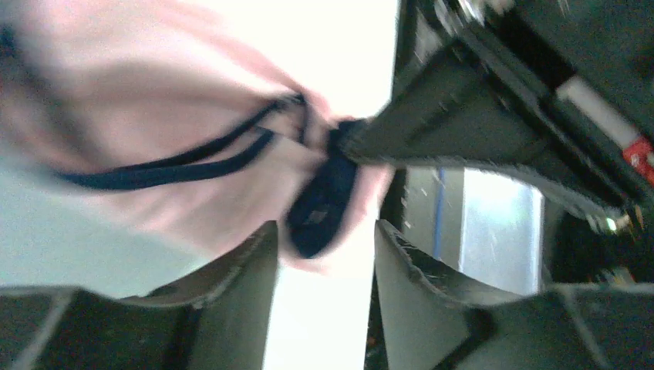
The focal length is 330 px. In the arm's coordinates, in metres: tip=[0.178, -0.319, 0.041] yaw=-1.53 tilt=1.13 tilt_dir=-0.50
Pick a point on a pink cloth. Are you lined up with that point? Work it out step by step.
Pink cloth: pixel (164, 68)
Where the gripper would land, going straight down: (274, 223)
Gap right in the image ≈ -0.056 m
Gap up in the image ≈ 0.066 m
Image right, in the arm's axes = (cos(yaw), sin(yaw)) = (cos(-1.53), sin(-1.53)) = (0.041, -0.999)
Image up, in the arm's axes = (-sin(yaw), cos(yaw)) = (0.999, 0.041)
Move = gap right × image right + gap up × image up = -0.056 × (0.041, -0.999) + 0.066 × (0.999, 0.041) = (0.064, 0.059) m
Goal = tip + move = (0.178, -0.319) + (0.064, 0.059) = (0.242, -0.260) m
Length of the move = √(0.064² + 0.059²) = 0.087 m
Lined up (within 0.02 m)? 0.087 ≥ 0.02, so no
